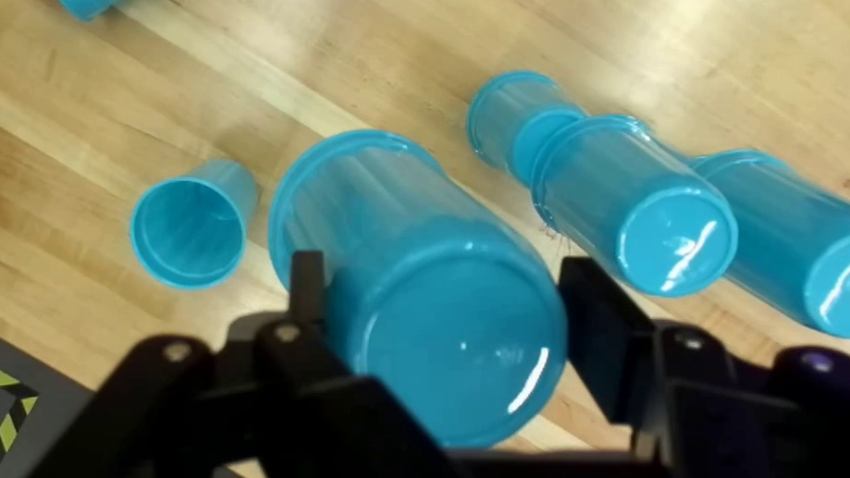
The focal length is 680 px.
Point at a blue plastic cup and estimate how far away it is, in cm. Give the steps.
Location: (824, 263)
Opposite edges: (768, 301), (828, 192)
Apparent size = sqrt((828 - 768)^2 + (301 - 192)^2) = 124 px
Actual size: about 5.7 cm
Depth = focal length * actual size / apparent size = 680 * 5.7 / 124 = 31.3 cm
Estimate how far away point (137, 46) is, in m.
0.522
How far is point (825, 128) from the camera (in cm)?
49.2
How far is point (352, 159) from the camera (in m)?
0.211
